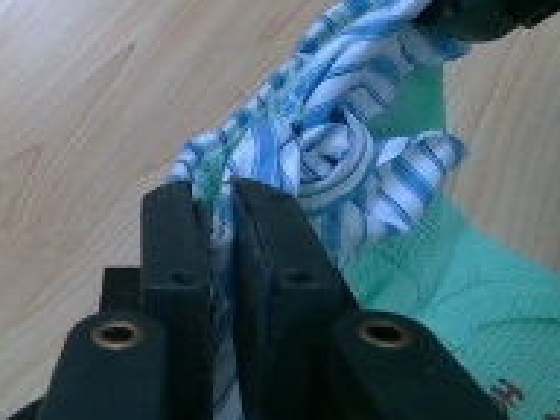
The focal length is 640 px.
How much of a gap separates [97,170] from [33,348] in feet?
0.268

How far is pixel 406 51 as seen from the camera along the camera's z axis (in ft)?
0.524

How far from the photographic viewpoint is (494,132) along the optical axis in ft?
0.959

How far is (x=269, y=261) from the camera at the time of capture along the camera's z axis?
0.270 ft

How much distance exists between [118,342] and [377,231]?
0.087 metres

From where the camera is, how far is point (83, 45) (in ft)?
0.988

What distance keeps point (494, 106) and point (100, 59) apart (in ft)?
0.589

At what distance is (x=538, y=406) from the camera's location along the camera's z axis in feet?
0.762

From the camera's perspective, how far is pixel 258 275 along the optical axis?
3.36 inches

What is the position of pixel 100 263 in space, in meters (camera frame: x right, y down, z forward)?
(-0.073, 0.022, 0.250)

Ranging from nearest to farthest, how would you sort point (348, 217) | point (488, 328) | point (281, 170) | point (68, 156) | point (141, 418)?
point (141, 418) < point (281, 170) < point (348, 217) < point (488, 328) < point (68, 156)

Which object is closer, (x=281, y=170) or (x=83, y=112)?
(x=281, y=170)

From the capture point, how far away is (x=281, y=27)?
0.313 metres

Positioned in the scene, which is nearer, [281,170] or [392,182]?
[281,170]

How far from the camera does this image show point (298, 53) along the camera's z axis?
0.146 m

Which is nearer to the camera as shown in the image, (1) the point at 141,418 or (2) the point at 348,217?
(1) the point at 141,418

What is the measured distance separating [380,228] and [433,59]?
48 millimetres

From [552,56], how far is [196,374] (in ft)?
0.926

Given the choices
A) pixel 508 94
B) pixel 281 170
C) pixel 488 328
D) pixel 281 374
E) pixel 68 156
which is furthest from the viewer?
pixel 508 94

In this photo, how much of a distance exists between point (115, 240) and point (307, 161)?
14.8cm

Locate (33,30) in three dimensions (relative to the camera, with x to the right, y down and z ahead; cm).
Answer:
(-12.4, -9.2, 30.3)

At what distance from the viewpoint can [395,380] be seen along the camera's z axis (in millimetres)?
67

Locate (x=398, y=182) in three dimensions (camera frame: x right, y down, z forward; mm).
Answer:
(25, -6, 149)
